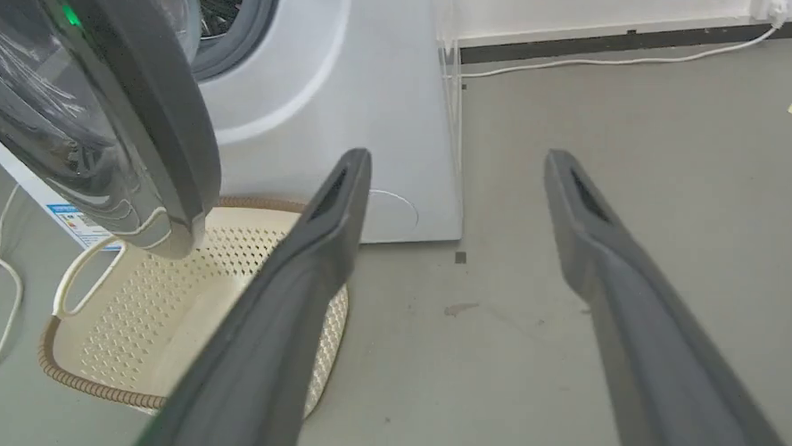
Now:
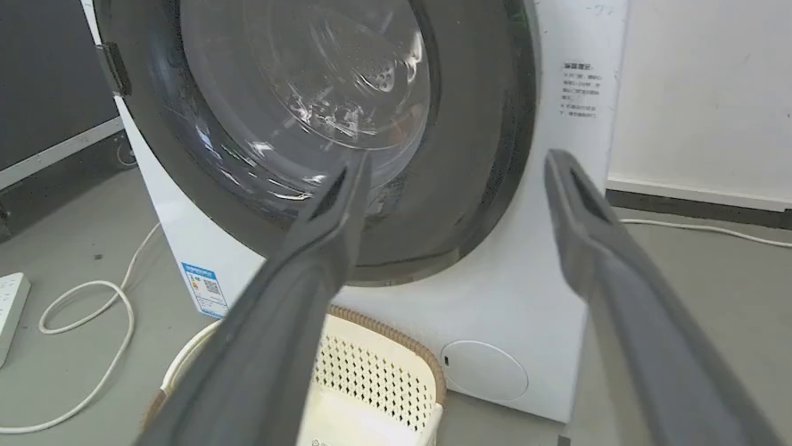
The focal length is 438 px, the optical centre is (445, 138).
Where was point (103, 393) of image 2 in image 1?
[8, 351]
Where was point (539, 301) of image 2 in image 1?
[405, 136]
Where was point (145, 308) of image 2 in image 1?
[29, 264]
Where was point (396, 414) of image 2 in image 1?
hidden
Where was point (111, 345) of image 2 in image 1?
[3, 308]
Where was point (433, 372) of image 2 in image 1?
hidden
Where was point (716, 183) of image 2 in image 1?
[569, 19]
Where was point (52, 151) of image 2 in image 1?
out of view
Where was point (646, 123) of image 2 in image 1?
out of view
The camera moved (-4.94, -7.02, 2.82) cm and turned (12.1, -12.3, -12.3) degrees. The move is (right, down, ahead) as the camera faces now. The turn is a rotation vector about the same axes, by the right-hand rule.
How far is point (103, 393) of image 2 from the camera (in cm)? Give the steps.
Match in image 1: (8, 351)
Lens distortion: too large to triangulate
Estimated depth ≈ 63.0 cm
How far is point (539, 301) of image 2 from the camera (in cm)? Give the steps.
Match in image 1: (405, 136)
Lens distortion: small
Without the rotation = (405, 136) rotated by (-12.1, 12.3, 12.3) degrees = (490, 231)
Shift in y = 231 - 301 = -70 px
Pixels from centre = 231 - 138 = 93 px
Depth = (focal length * move down - pixels from centre * move ahead) / shift = (438 * (-7.02) - 93 * 2.82) / (-70) = (-3074.76 - 262.26) / (-70) = -3337.02 / (-70) = 47.7 cm
